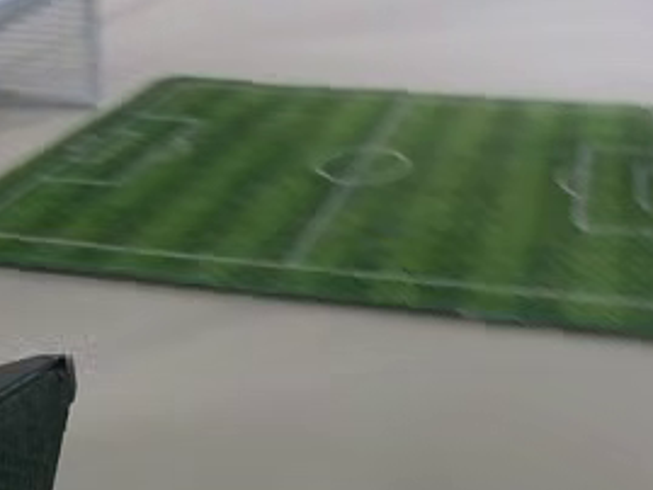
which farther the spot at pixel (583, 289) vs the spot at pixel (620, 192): the spot at pixel (620, 192)
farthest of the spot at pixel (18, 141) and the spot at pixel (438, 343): the spot at pixel (18, 141)
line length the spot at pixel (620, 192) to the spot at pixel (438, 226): 7 centimeters
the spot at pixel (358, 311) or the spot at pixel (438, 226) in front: the spot at pixel (358, 311)
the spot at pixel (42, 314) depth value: 25 centimeters
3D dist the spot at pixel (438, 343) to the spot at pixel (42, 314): 10 centimeters
